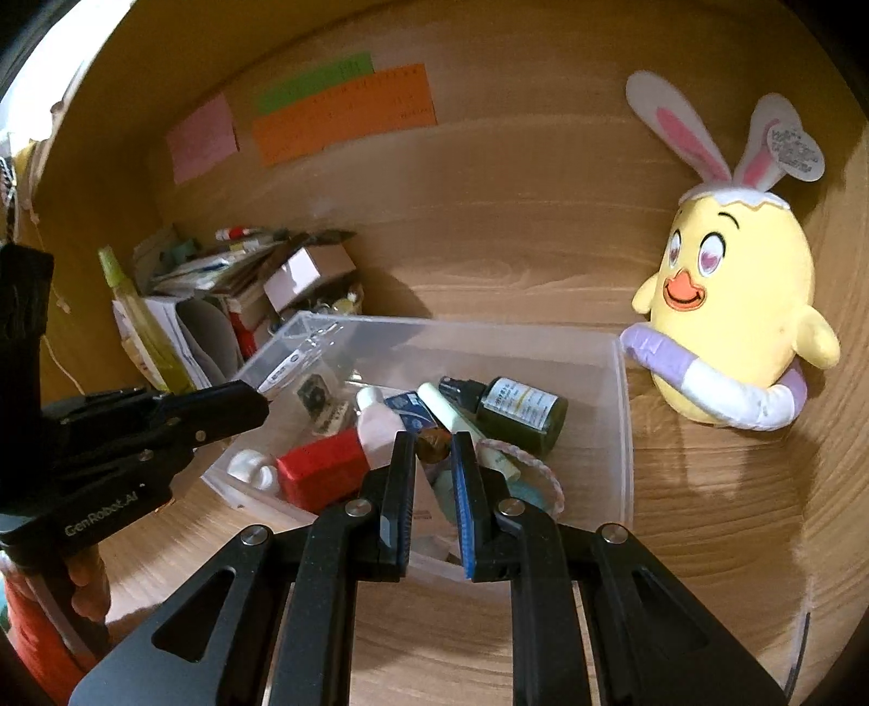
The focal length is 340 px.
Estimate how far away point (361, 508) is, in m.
0.080
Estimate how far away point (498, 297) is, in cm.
33.8
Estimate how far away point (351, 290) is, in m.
0.338
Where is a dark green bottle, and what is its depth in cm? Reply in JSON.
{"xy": [514, 413], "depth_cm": 20.4}
